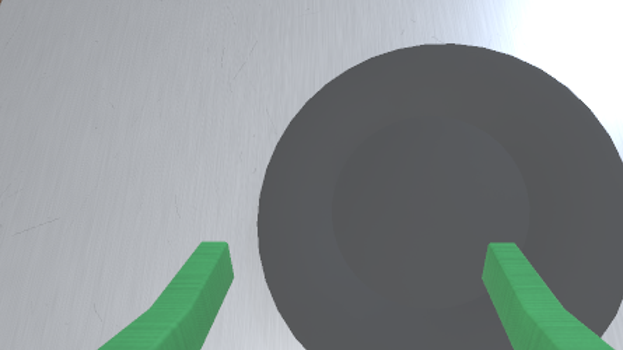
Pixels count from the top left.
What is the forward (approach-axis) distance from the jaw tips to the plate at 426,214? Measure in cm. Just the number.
7.8

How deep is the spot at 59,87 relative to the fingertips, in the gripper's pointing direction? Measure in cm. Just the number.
24.2

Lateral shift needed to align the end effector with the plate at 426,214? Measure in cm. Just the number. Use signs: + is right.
3.9

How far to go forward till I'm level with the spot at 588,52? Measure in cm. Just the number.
12.6

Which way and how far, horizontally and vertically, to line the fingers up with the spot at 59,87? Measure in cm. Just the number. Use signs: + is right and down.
(-28.5, -0.6)

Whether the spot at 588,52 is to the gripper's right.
yes

